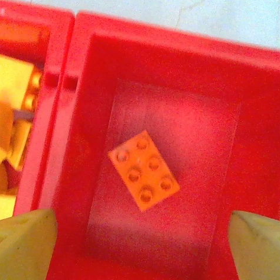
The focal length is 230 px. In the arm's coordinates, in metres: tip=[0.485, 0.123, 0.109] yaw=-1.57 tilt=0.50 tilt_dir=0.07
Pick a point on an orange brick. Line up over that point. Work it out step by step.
Orange brick: at (144, 169)
Spot straight below the gripper: (145, 193)
Gap right in the image ≈ -0.001 m
Gap up in the image ≈ 0.016 m
Image right, in the arm's axes = (cos(yaw), sin(yaw)) = (cos(-1.57), sin(-1.57)) = (0.001, -1.000)
Image up, in the arm's axes = (-sin(yaw), cos(yaw)) = (1.000, 0.001)
Move = gap right × image right + gap up × image up = -0.001 × (0.001, -1.000) + 0.016 × (1.000, 0.001) = (0.016, 0.001) m
Target = tip + move = (0.485, 0.123) + (0.016, 0.001) = (0.501, 0.124) m
Length of the move = √(0.016² + 0.001²) = 0.016 m
Already lined up (within 0.02 m)? 0.016 < 0.02, so yes
